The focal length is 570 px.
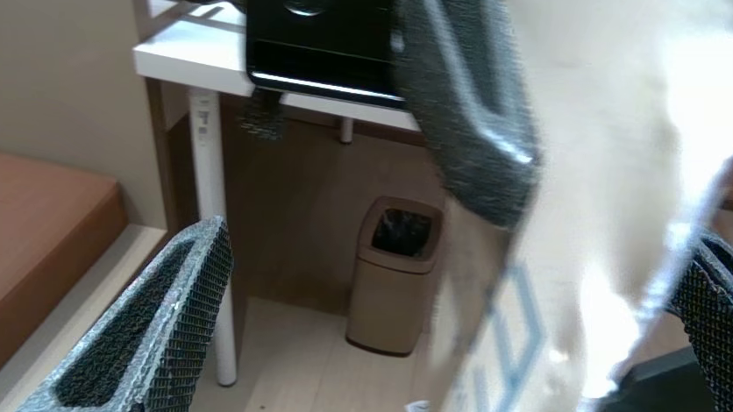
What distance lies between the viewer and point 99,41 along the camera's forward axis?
0.76m

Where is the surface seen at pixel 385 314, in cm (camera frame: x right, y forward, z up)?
(4.0, 124.3, -23.8)

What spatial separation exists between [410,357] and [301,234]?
482 mm

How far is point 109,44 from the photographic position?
755mm

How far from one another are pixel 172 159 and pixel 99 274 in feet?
0.66

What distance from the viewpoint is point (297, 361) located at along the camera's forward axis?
1.26 meters

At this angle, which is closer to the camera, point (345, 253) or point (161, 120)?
point (161, 120)

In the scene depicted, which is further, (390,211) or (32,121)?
(390,211)

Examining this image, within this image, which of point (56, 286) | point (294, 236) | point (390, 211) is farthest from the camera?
point (294, 236)

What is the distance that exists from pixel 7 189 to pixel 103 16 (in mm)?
279

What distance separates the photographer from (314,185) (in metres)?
1.80

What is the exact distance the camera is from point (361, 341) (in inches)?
51.21

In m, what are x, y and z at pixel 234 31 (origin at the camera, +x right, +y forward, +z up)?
(-0.180, 0.819, 0.236)

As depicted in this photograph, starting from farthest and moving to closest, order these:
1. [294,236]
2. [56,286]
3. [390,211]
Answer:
[294,236]
[390,211]
[56,286]

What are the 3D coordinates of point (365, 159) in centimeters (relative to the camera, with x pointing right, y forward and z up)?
(-0.5, 198.0, 15.2)

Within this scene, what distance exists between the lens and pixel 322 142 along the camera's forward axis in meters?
2.01

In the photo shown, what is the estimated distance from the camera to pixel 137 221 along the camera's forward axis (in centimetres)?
92.1

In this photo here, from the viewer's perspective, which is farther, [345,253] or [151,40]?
[345,253]

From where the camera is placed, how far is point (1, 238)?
2.384 ft

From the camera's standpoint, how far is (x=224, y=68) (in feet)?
2.40

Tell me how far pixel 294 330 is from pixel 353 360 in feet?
0.52

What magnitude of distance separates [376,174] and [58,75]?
1.21m

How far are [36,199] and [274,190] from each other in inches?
37.81
